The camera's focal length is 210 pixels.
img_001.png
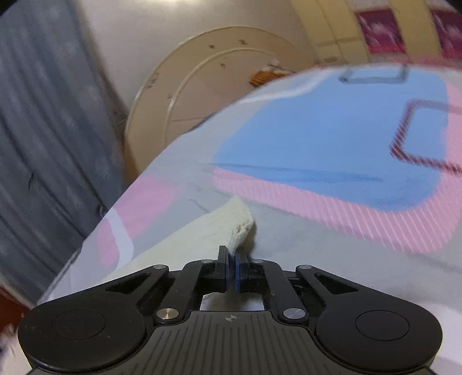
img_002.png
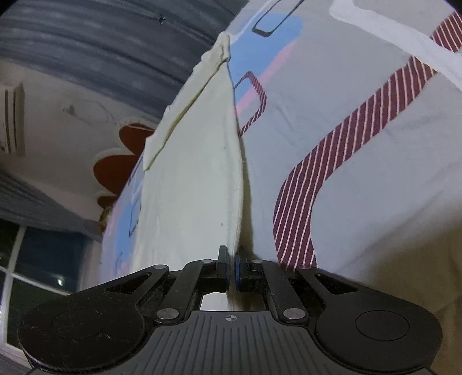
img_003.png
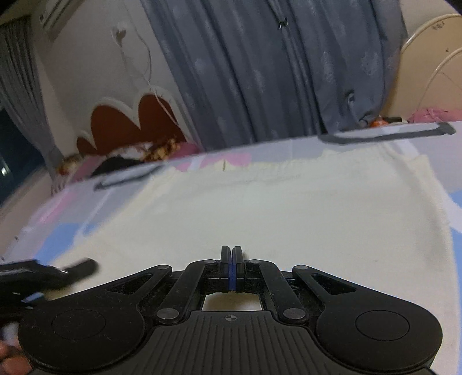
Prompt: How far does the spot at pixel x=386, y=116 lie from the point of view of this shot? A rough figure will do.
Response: 0.83 meters.

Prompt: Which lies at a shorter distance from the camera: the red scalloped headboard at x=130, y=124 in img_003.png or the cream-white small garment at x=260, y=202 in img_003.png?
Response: The cream-white small garment.

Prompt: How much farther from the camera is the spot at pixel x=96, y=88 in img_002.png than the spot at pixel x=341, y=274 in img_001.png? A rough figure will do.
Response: 1.07 meters.

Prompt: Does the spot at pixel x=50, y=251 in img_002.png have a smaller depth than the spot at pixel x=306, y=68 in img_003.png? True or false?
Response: False.

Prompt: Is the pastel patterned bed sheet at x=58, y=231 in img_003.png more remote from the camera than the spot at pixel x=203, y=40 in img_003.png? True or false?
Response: False.

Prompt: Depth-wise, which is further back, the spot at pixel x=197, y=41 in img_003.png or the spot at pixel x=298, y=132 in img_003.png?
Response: The spot at pixel x=298, y=132 in img_003.png.

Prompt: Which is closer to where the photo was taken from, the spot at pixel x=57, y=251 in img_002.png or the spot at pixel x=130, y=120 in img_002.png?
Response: The spot at pixel x=130, y=120 in img_002.png.

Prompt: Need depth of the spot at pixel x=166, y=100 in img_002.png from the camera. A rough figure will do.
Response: 1.35 meters.

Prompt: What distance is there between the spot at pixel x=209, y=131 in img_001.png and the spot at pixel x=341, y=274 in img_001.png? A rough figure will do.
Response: 0.30 meters.

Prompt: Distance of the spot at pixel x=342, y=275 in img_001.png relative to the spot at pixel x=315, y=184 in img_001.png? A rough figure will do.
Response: 0.08 meters.

